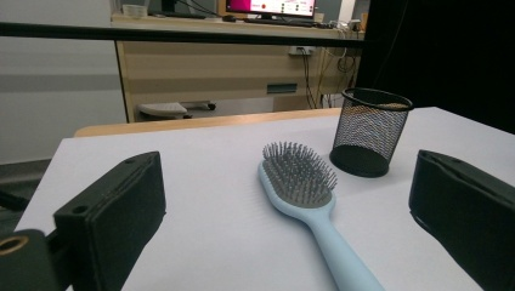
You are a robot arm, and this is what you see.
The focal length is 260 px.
Question: To centre the handle at pixel (352, 275) in a zoomed-in view, which direction should the image itself be dragged, right or left?
Answer: Left

Question: Rebuilding this photo as paper cutout layers, should the cup at pixel (375, 109) be placed behind the handle at pixel (352, 275)?
Answer: Yes

Question: Sorting the cup at pixel (375, 109) and the handle at pixel (352, 275) by pixel row counted from the top, largest first, which ends up first in the list: the handle at pixel (352, 275) or the cup at pixel (375, 109)?
Answer: The handle

